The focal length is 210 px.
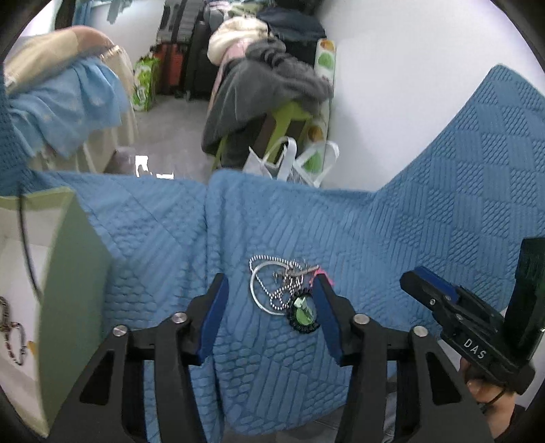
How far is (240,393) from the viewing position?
150 mm

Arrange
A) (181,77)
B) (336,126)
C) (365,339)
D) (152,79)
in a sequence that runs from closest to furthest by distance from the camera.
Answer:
(365,339), (336,126), (152,79), (181,77)

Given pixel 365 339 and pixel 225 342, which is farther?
pixel 225 342

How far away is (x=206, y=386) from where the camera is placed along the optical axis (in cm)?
14.3

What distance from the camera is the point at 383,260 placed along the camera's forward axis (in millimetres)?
341

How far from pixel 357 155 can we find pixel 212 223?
0.582m

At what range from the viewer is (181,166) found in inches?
33.77

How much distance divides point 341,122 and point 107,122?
2.633ft

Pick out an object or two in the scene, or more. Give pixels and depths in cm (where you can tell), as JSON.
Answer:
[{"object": "silver bead chain", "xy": [273, 300]}, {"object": "quilt", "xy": [426, 222], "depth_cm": 31.4}, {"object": "box", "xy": [68, 273]}, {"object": "wall", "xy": [409, 85], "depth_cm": 39.8}]

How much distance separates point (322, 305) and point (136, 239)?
0.700ft

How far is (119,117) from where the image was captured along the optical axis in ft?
1.405

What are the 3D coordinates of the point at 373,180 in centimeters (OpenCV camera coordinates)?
(31.2, -13.4, 56.7)

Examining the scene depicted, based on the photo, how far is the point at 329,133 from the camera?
785 mm

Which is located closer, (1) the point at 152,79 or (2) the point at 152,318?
(2) the point at 152,318

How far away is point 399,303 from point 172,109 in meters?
1.486

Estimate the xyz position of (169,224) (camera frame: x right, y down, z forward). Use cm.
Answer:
(-12.1, -0.1, 23.3)

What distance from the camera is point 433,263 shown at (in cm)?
28.9

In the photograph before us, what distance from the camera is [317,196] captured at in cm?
36.0
